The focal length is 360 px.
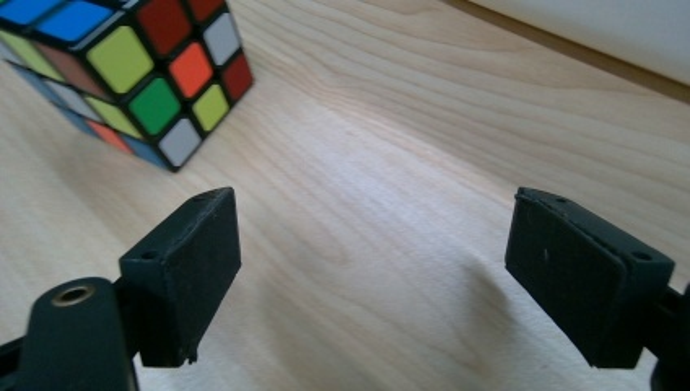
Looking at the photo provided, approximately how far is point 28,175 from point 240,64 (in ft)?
0.314

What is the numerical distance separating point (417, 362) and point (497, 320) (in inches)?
1.05

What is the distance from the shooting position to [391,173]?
0.131m

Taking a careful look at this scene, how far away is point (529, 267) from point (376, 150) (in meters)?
0.070

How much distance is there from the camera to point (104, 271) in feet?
0.388

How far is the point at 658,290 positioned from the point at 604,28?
12.0 cm

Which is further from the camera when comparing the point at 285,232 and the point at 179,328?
the point at 285,232

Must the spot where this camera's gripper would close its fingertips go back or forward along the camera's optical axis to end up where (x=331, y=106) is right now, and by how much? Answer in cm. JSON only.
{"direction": "forward", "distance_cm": 3.7}

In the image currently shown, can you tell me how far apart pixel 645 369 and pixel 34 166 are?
212mm

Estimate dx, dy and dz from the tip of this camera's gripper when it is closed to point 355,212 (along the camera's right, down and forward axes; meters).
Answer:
(-0.005, -0.001, 0.011)

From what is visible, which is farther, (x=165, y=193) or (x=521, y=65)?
(x=521, y=65)

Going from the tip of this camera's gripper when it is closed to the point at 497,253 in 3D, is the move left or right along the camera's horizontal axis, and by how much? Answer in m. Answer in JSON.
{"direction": "right", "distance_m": 0.040}

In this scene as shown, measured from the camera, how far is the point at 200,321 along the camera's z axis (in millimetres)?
72

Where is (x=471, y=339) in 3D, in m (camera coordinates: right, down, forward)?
(0.036, 0.041, 0.101)

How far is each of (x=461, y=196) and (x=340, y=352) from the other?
6.6 centimetres

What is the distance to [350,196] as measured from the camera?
127 mm

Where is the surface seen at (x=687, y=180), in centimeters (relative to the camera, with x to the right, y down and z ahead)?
(11.9, -0.5, 12.2)

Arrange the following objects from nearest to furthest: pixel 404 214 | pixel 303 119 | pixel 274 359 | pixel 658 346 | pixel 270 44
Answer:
pixel 658 346 → pixel 274 359 → pixel 404 214 → pixel 303 119 → pixel 270 44

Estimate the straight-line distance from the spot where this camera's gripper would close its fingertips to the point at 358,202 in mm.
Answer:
14

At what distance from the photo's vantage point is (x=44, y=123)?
0.155 meters

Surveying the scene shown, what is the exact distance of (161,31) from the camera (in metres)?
0.108

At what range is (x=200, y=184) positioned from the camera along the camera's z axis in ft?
0.438

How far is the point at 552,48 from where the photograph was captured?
15.9cm

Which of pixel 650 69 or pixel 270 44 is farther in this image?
pixel 270 44

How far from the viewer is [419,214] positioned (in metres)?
0.122

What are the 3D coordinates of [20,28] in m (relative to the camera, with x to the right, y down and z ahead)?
(-0.087, -0.045, 0.095)

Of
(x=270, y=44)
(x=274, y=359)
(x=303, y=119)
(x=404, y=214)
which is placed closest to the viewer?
(x=274, y=359)
